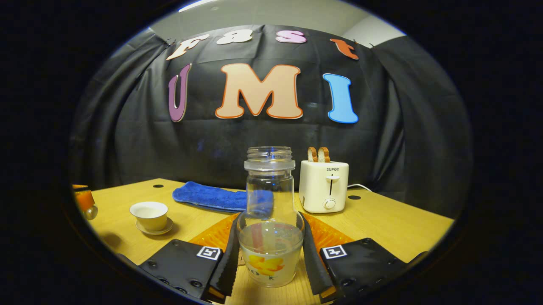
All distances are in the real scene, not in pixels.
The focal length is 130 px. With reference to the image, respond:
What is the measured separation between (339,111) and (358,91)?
9.57 inches

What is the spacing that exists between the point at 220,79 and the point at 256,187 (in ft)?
2.19

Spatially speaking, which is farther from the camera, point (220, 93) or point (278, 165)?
point (220, 93)

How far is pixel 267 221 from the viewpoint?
0.09m

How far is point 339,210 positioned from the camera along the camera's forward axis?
33.2 centimetres

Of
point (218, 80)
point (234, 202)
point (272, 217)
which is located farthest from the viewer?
point (218, 80)

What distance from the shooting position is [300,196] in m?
0.48

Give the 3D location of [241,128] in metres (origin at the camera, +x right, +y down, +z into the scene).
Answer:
(-0.133, -0.166, 0.530)

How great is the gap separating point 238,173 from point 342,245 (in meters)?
0.55

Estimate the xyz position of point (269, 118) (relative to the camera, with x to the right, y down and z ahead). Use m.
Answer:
(-0.011, -0.212, 0.519)

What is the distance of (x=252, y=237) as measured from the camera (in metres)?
0.09

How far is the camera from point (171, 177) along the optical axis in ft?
1.86

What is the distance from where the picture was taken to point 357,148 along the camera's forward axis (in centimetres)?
52.7

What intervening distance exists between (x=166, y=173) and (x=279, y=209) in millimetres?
773

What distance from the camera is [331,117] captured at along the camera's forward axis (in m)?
0.51

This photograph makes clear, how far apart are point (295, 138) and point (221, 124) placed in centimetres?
33.6

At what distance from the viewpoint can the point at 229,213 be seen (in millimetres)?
330

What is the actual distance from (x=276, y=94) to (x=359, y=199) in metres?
0.64

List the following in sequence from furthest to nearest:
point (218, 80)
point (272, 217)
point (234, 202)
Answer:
point (218, 80)
point (234, 202)
point (272, 217)

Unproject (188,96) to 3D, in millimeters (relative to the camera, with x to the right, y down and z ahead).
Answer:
(-450, -403, 471)

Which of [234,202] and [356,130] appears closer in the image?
[234,202]

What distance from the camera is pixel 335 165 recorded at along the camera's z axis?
0.34 meters

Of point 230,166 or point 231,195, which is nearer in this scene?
point 231,195
